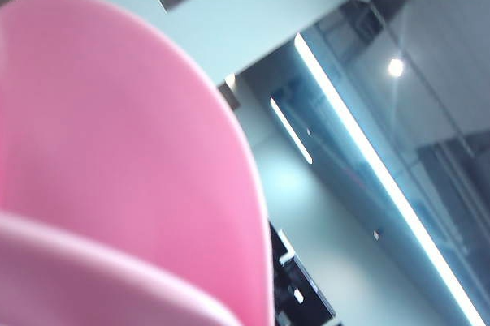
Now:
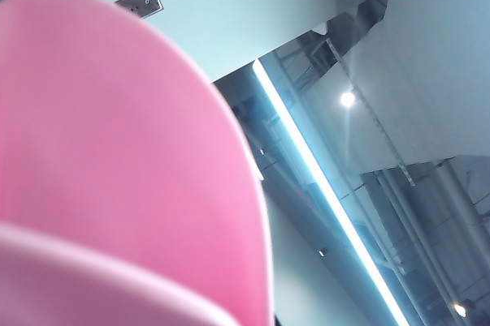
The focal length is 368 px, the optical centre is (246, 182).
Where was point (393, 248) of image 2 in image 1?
[454, 227]
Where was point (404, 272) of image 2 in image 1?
[467, 253]
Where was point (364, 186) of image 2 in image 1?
[420, 161]
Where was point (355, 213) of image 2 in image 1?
[411, 191]
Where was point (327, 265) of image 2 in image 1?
[382, 247]
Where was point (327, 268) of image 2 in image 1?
[382, 250]
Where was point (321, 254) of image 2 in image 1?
[375, 235]
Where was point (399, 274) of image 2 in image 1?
[461, 254]
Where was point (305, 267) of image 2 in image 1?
[358, 248]
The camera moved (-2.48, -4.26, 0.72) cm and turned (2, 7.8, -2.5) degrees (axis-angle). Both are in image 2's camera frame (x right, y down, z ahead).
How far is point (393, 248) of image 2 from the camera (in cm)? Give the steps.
Match in image 1: (454, 227)
Lens distortion: small
Without the rotation = (454, 227) rotated by (-2, -7.8, 2.5) degrees = (391, 244)
Parallax in y = 244 - 248 = -4 px, too small to triangulate
Estimated depth ≈ 399.5 cm
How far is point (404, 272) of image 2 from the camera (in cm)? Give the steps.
Match in image 1: (467, 253)
Lens distortion: small
Without the rotation = (467, 253) rotated by (-2, -7.8, 2.5) degrees = (402, 269)
Parallax in y = 269 - 272 = -3 px, too small to triangulate
Estimated depth ≈ 408.5 cm
